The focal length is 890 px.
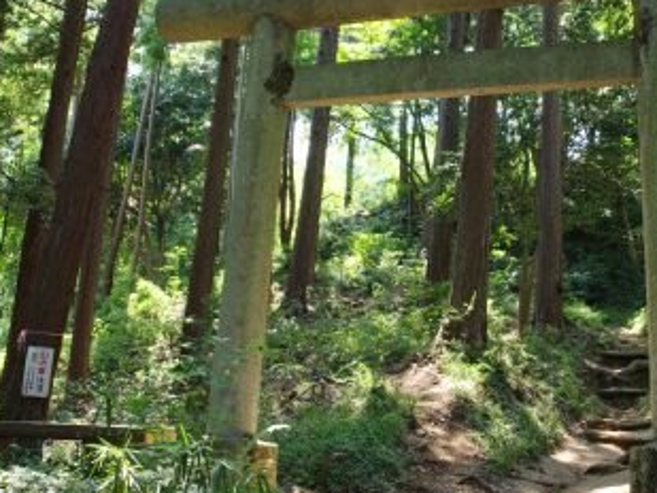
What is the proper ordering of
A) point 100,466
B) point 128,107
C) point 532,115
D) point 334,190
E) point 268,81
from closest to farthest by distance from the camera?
point 100,466 → point 268,81 → point 532,115 → point 128,107 → point 334,190

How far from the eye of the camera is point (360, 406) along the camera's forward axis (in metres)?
10.9

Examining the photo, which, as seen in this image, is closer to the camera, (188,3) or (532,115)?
(188,3)

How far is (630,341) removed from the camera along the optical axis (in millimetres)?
17673

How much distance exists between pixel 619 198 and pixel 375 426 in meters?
11.3

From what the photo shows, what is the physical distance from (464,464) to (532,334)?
19.2ft

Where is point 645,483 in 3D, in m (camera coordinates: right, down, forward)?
(1.86, 1.40, 5.03)

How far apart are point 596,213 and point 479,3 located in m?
13.2

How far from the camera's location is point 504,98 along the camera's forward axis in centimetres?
1668

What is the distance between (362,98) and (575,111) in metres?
11.8

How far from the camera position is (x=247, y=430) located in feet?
21.0

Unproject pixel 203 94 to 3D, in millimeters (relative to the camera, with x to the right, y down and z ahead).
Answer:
(-3610, -4473, 27069)

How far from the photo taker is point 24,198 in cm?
1205

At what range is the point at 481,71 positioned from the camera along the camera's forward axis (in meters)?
6.01

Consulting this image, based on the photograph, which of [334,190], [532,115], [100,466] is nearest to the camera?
[100,466]

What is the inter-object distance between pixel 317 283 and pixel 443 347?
784 centimetres

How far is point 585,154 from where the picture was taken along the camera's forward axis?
1749 centimetres

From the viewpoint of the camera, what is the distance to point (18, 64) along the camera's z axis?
14464 millimetres

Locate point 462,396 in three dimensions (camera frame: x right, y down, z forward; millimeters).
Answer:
(1786, 1995, 11685)

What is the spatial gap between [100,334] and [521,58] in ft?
45.9

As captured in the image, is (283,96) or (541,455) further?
(541,455)

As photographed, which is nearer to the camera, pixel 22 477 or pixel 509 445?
pixel 22 477

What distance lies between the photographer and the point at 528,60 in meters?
5.86
